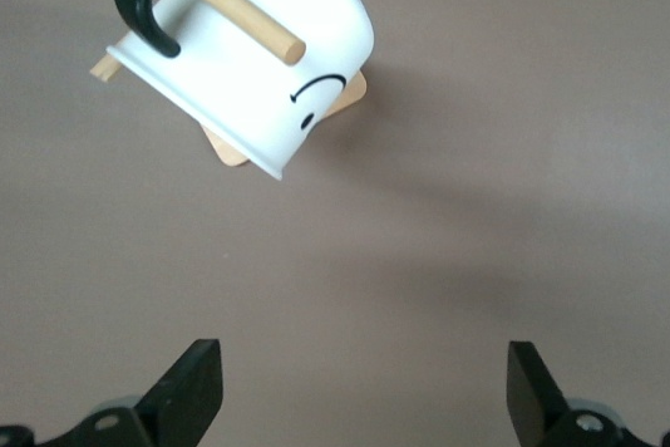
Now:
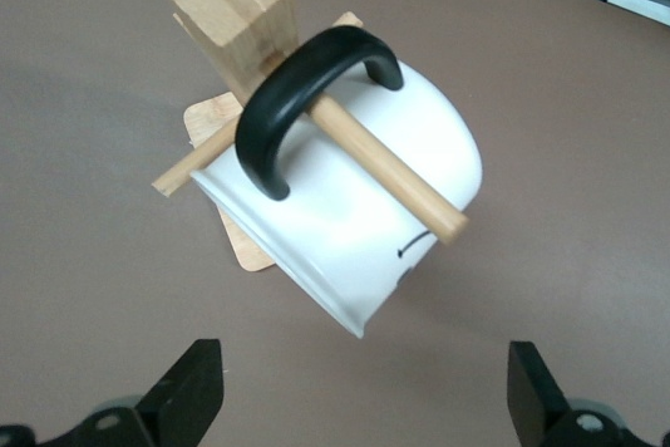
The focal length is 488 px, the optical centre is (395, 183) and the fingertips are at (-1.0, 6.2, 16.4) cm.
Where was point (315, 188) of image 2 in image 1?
[202, 44]
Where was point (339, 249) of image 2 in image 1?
[235, 98]
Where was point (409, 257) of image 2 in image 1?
[303, 101]
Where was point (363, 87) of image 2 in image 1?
out of view
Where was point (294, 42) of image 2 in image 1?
out of view
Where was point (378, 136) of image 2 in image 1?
out of view
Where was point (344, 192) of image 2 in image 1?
[225, 45]
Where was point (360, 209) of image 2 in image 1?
[244, 58]
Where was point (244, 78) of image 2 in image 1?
out of view
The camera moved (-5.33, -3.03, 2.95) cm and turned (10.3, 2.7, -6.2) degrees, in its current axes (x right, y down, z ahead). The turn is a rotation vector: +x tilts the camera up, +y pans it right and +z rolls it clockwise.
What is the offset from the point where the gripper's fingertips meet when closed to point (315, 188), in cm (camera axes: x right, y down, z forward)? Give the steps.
Same point in image 1: (202, 44)
Lens distortion: small
With the camera's turn undone = (202, 44) rotated by (-10.3, -2.7, 6.2) degrees = (194, 113)
Parallax in x = 194 - 315 = -121 px
Pixels from centre = 194 - 395 = -201 px
Depth = (focal length * move right - pixels from centre * move ahead) / parallax = (488 * (-5.33) - (-201) * 2.95) / (-121) = (-2601.04 - (-592.95)) / (-121) = -2008.09 / (-121) = 16.6 cm
Right of the camera = (x - centre x) * depth / focal length = (315 - 395) * 16.6 / 488 = -2.7 cm
Down from the camera = (y - centre y) * depth / focal length = (188 - 183) * 16.6 / 488 = 0.2 cm
Offset = (right, down, depth) - fingertips = (-2.7, 0.2, 16.6) - (-1.0, 6.2, 16.4) = (-1.7, -6.0, 0.2) cm
Between the fingers? no
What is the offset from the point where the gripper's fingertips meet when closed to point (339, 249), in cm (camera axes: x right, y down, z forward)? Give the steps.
Same point in image 1: (235, 98)
Lens distortion: small
With the camera's turn undone = (235, 98) rotated by (-10.3, -2.7, 6.2) degrees = (218, 168)
Parallax in x = 218 - 339 = -121 px
Pixels from centre = 218 - 395 = -177 px
Depth = (focal length * move right - pixels from centre * move ahead) / parallax = (488 * (-5.33) - (-177) * 2.95) / (-121) = (-2601.04 - (-522.15)) / (-121) = -2078.89 / (-121) = 17.2 cm
Right of the camera = (x - centre x) * depth / focal length = (339 - 395) * 17.2 / 488 = -2.0 cm
Down from the camera = (y - centre y) * depth / focal length = (249 - 183) * 17.2 / 488 = 2.3 cm
Offset = (right, down, depth) - fingertips = (-2.0, 2.3, 17.2) - (-1.0, 6.2, 16.4) = (-1.0, -3.9, 0.8) cm
Between the fingers? no
